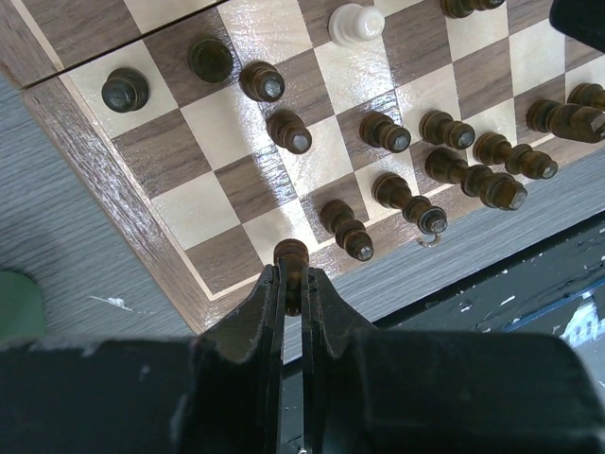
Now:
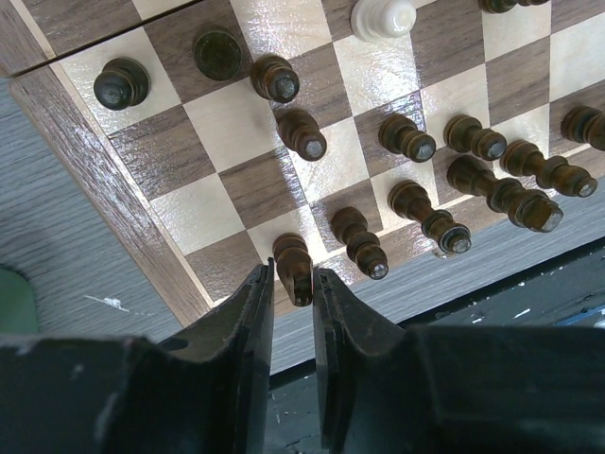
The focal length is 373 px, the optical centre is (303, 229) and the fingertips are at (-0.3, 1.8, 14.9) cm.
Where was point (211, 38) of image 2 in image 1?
[205, 45]
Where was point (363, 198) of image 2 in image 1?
[349, 190]
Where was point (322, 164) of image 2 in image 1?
[309, 159]
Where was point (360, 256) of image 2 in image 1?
[348, 241]
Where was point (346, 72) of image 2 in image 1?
[327, 74]
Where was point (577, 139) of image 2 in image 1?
[541, 129]
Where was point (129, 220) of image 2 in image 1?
[133, 218]
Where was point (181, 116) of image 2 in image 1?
[178, 119]
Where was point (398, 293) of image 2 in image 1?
[388, 284]
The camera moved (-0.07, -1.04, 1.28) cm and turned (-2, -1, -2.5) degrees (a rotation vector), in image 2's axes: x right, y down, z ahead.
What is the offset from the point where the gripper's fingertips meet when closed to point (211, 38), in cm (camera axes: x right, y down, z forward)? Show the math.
In image 1: (205, 45)
Lens distortion: small
Corrected for the turn = (205, 45) rotated by (2, 1, 2.5) degrees = (219, 25)
Parallax in y = 25 - 38 = -13 px
Pixels from centre = 25 - 229 = -204 px
Depth = (focal length * move down - pixels from centre * move ahead) / parallax = (373 * (-1.04) - (-204) * 1.28) / (-13) = (-387.92 - (-261.12)) / (-13) = -126.8 / (-13) = 9.8 cm
Right of the camera = (x - centre x) * depth / focal length = (211 - 303) * 9.8 / 373 = -2.4 cm
Down from the camera = (y - centre y) * depth / focal length = (38 - 229) * 9.8 / 373 = -5.0 cm
Offset = (right, down, depth) - fingertips = (-2.4, -5.0, 9.8) - (-0.3, 1.8, 14.9) = (-2.1, -6.8, -5.1) cm
Would the fingertips close on that exact spot? no
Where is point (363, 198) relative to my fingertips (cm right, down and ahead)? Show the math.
In image 1: (349, 190)
Lens distortion: small
Corrected for the turn = (349, 190) rotated by (2, 1, 2.5) degrees = (358, 179)
Parallax in y = 179 - 198 = -19 px
Pixels from centre = 179 - 229 = -50 px
Depth = (focal length * move down - pixels from centre * move ahead) / parallax = (373 * (-1.04) - (-50) * 1.28) / (-19) = (-387.92 - (-64)) / (-19) = -323.92 / (-19) = 17.0 cm
Right of the camera = (x - centre x) * depth / focal length = (363 - 303) * 17.0 / 373 = 2.7 cm
Down from the camera = (y - centre y) * depth / focal length = (198 - 229) * 17.0 / 373 = -1.4 cm
Offset = (right, down, depth) - fingertips = (2.7, -1.4, 17.0) - (-0.3, 1.8, 14.9) = (3.0, -3.2, 2.1) cm
Would the fingertips close on that exact spot? no
